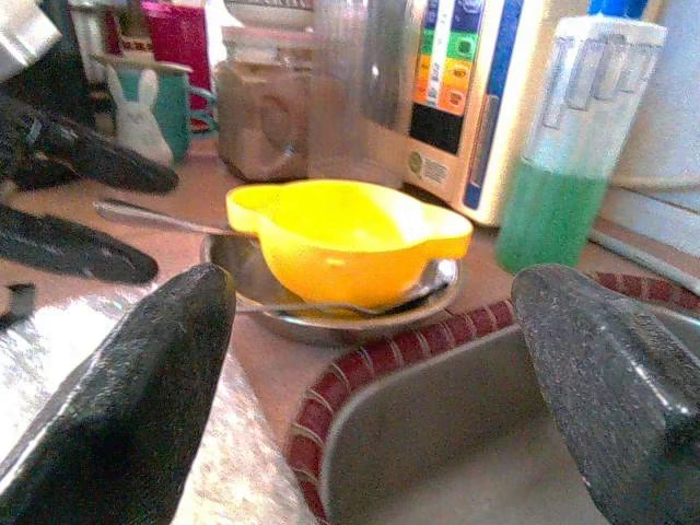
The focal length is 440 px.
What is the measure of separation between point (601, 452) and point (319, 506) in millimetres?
130

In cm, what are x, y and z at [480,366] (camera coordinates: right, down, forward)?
(8.5, 7.2, 28.8)

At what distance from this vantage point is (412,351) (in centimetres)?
25.3

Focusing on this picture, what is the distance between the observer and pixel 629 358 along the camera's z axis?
6.3cm

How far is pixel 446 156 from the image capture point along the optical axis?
0.376 metres

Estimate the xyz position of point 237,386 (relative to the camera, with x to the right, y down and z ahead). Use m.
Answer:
(-0.048, 0.056, 0.189)

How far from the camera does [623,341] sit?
0.065 m

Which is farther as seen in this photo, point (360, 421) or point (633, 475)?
point (360, 421)

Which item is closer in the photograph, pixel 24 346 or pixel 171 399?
pixel 171 399

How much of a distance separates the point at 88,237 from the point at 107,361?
0.168m

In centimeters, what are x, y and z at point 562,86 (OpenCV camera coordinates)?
(13.1, -10.4, 27.0)

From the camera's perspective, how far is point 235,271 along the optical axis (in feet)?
0.924

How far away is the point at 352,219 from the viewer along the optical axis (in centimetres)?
30.9

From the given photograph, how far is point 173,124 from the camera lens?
459 millimetres

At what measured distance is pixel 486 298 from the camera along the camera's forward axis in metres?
0.302

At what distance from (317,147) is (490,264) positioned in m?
0.192

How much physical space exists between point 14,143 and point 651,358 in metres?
0.248

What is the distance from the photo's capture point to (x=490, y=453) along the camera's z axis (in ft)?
1.112

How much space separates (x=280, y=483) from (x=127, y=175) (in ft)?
0.657

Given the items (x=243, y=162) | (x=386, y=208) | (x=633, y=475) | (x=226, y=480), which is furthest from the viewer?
(x=243, y=162)

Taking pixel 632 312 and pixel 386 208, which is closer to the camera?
pixel 632 312

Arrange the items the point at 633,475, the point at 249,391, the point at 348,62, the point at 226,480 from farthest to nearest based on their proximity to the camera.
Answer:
the point at 348,62
the point at 249,391
the point at 226,480
the point at 633,475

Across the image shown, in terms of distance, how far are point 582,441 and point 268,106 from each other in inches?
15.39
